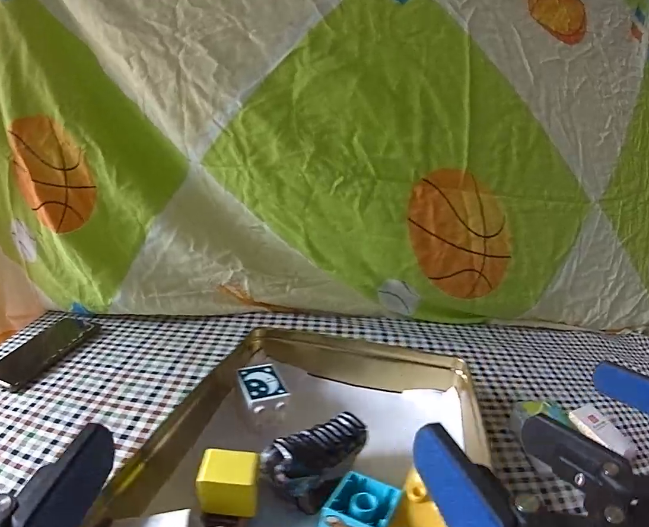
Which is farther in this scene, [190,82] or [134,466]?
[190,82]

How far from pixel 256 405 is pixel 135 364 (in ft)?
0.569

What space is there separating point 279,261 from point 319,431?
26.7 centimetres

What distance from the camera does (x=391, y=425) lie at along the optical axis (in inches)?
10.65

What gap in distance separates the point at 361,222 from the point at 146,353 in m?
0.283

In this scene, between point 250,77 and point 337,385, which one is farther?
point 250,77

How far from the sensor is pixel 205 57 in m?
0.343

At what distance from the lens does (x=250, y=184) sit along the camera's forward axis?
1.317 feet

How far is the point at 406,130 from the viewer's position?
0.389 metres

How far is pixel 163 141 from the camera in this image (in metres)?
0.381

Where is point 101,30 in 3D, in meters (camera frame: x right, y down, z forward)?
(-0.246, -0.302, 0.314)

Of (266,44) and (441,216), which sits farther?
(441,216)

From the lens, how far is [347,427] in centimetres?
21.1

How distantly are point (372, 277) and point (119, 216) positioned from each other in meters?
0.322

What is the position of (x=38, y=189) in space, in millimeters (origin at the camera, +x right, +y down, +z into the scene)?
(-345, -110, 344)

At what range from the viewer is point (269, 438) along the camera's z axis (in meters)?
0.241

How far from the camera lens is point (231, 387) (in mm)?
281

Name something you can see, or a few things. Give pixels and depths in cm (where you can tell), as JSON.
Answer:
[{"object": "yellow cube", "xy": [226, 480], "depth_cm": 14.9}, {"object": "turquoise brick", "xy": [353, 517], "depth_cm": 14.6}, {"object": "phone", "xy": [41, 353], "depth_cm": 30.9}, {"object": "basketball-print sheet", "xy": [332, 125], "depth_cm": 38.2}, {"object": "shallow gold tin tray", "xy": [356, 350], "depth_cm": 31.7}, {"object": "small white box", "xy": [598, 427]}]
